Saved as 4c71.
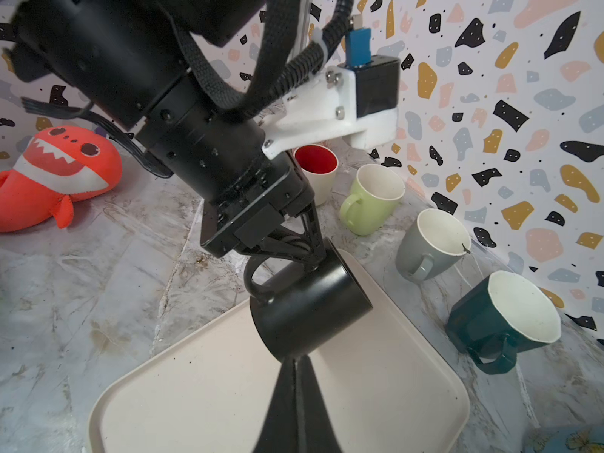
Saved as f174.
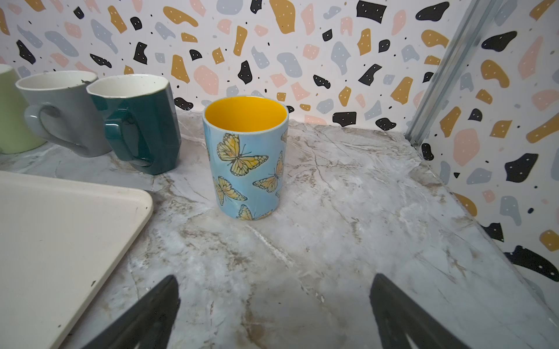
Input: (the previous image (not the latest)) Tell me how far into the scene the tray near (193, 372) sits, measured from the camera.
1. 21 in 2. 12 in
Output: 2. 12 in
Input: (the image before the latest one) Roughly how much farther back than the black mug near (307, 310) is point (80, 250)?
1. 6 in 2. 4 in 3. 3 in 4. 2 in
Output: 1. 6 in
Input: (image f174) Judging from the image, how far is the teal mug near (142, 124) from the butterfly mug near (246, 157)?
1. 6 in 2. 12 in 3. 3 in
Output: 1. 6 in
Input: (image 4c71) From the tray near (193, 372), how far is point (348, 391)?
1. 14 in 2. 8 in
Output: 2. 8 in
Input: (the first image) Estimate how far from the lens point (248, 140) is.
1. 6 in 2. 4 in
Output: 1. 6 in
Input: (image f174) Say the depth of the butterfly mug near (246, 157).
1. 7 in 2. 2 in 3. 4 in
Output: 1. 7 in
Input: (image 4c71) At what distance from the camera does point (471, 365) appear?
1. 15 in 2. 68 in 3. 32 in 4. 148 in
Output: 1. 15 in
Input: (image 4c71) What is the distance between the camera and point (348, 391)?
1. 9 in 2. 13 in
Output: 2. 13 in
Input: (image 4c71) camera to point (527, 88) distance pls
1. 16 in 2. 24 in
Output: 1. 16 in
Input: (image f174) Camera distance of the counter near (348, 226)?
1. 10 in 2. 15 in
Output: 1. 10 in
